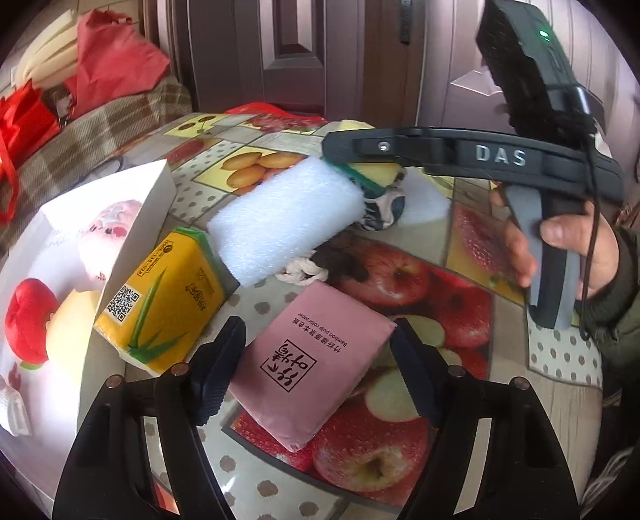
Prompt: So how far away from us is point 516,209 in this picture? [centimeters] A rough figure will do. Don't use digits.
Response: ten centimetres

Prompt: I need to know: is point 337,136 nearer the camera than point 159,150 is?
Response: yes

Prompt: Point 517,363 — depth? [centimeters] A rough figure will do. Don't use digits.
Response: eleven centimetres

Prompt: How much extra distance from the camera does point 503,219 have compared with point 355,258? [centimeters] A rough figure will do. Don't use digits.
Response: four centimetres

Prompt: Point 517,363 and point 496,300: distance? [centimeters] A rough figure will do. Don't use digits.
Response: five centimetres

Prompt: Point 496,300 — depth? [centimeters] A rough figure will do. Don't use digits.
Response: fourteen centimetres

Prompt: need distance point 159,150 to point 355,258
[centimeters] A rough figure will do. Don't use digits.
Response: thirty-nine centimetres

